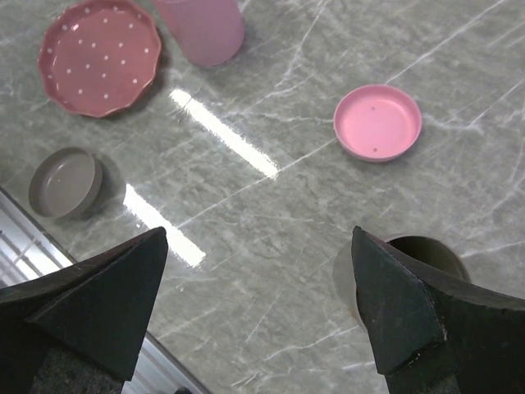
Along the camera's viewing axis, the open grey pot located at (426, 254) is 31.7cm out.
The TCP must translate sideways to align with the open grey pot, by 16.2cm to the right.
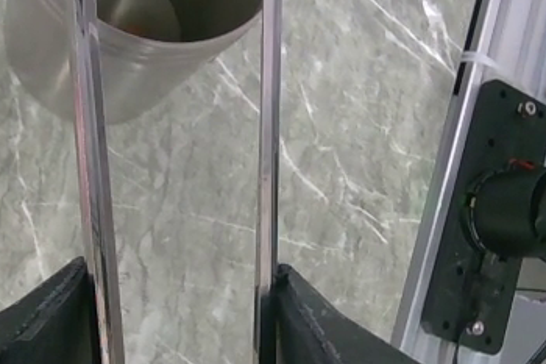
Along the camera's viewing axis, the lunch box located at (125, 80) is 25.9cm out.
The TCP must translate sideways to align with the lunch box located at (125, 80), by 3.1cm to the left.
